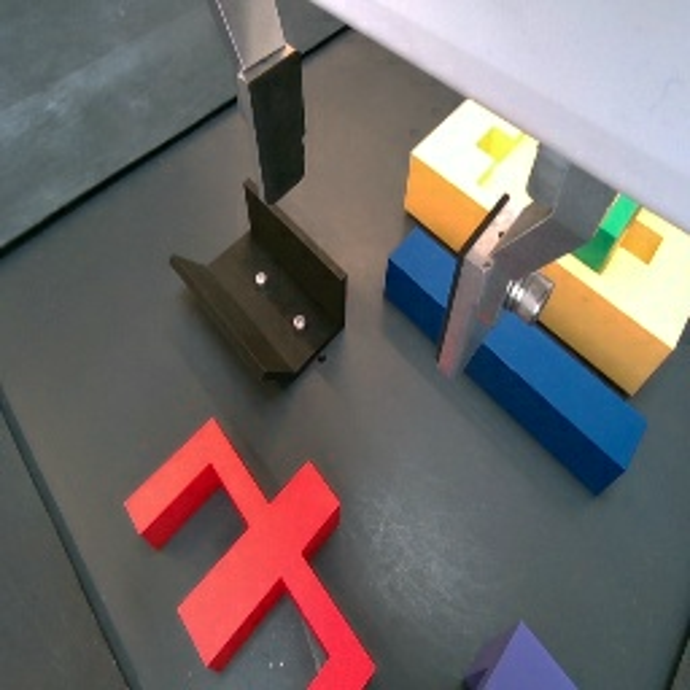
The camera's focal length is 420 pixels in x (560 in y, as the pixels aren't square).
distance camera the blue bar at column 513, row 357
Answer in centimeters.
The camera is 30.3 centimeters from the blue bar at column 513, row 357.
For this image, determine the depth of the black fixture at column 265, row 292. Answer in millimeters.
Roughly 368 millimeters.
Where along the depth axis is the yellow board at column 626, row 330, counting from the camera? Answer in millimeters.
The depth is 303 millimeters.
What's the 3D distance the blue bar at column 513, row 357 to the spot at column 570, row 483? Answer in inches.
About 3.1 inches apart.
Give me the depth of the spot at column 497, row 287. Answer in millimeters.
108 millimeters or so.
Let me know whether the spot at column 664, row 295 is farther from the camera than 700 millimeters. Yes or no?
no
